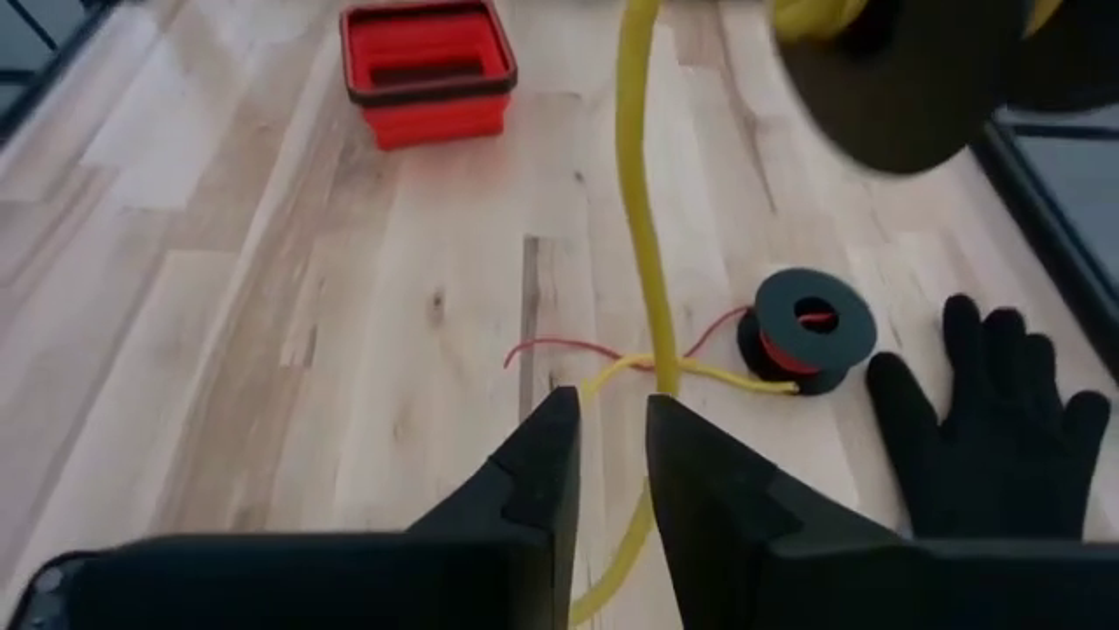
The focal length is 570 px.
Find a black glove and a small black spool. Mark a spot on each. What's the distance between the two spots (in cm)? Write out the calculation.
Black glove: pixel (992, 469), depth: about 28.8 cm
Small black spool: pixel (826, 343), depth: about 30.3 cm
Difference in the image plane: about 10.2 cm
Depth difference = 30.3 - 28.8 = 1.5 cm
Total distance = sqrt(difference in the image plane^2 + depth difference^2) = sqrt(10.2^2 + 1.5^2) = 10.3 cm
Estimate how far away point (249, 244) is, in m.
0.360
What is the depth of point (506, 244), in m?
0.372
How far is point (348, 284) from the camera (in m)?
0.348
